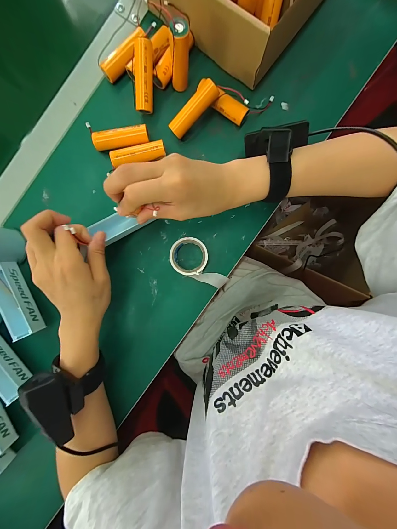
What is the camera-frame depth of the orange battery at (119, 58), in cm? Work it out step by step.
Opposite edges: (145, 34), (104, 75)
Actual size parallel to the image plane: about 7.6 cm
Size in pixels = sqrt((145 - 104)^2 + (75 - 34)^2) = 58 px
Focal length: about 210 px
Distance = focal length * actual size / size in pixels = 210 * 7.6 / 58 = 27.5 cm
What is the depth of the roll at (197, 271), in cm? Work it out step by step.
Opposite edges: (181, 238), (218, 289)
Actual size parallel to the image plane: about 8.5 cm
Size in pixels = sqrt((218 - 181)^2 + (289 - 238)^2) = 63 px
Distance = focal length * actual size / size in pixels = 210 * 8.5 / 63 = 28.3 cm
